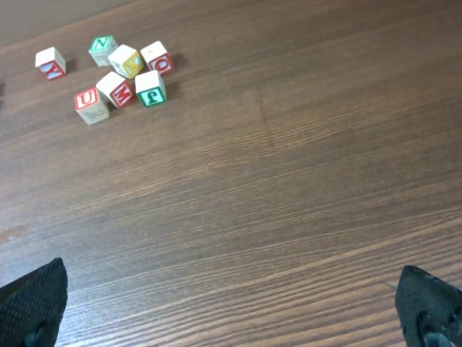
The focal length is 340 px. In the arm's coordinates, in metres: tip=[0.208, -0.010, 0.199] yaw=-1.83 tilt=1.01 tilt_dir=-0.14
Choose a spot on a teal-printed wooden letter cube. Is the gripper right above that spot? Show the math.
Teal-printed wooden letter cube: pixel (149, 83)
Spot straight below the gripper: (281, 341)
Gap right in the image ≈ -0.142 m
Gap up in the image ≈ 0.278 m
Image right, in the arm's axes = (cos(yaw), sin(yaw)) = (cos(-1.83), sin(-1.83)) = (-0.256, -0.967)
Image up, in the arm's axes = (-sin(yaw), cos(yaw)) = (0.967, -0.256)
Move = gap right × image right + gap up × image up = -0.142 × (-0.256, -0.967) + 0.278 × (0.967, -0.256) = (0.305, 0.066) m
New position = tip + move = (0.208, -0.010) + (0.305, 0.066) = (0.513, 0.056) m
Length of the move = √(0.305² + 0.066²) = 0.312 m
Lined up (within 0.02 m)? 0.312 ≥ 0.02, so no
